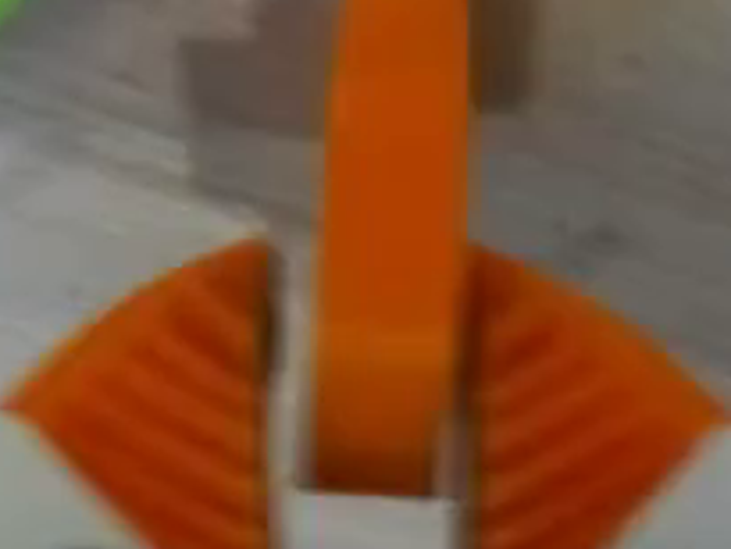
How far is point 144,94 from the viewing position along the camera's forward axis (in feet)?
0.797

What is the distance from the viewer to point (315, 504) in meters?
0.301

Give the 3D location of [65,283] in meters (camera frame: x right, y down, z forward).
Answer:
(-0.062, 0.002, 0.268)

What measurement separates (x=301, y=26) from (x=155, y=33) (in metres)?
0.027

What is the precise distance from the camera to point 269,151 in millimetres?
248

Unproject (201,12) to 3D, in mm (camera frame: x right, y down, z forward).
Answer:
(-30, -47, 233)

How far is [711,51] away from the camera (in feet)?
0.767

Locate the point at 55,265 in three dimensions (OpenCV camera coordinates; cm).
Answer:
(-6.4, -0.2, 26.6)

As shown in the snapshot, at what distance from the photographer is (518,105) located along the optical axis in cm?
24.1

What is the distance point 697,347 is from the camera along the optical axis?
0.273m

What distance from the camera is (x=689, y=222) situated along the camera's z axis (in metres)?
0.255

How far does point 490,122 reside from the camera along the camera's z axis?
0.800 ft

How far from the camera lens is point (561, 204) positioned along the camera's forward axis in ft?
0.831
